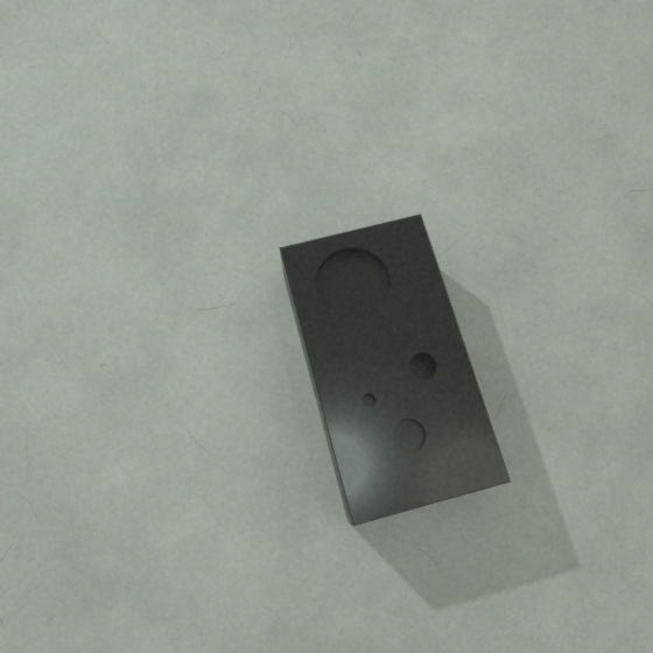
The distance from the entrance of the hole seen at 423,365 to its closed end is 1 cm.
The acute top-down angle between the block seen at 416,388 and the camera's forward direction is 18°.
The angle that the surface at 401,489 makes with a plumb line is 90°.
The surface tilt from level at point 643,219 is 0°.
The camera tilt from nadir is 16°.
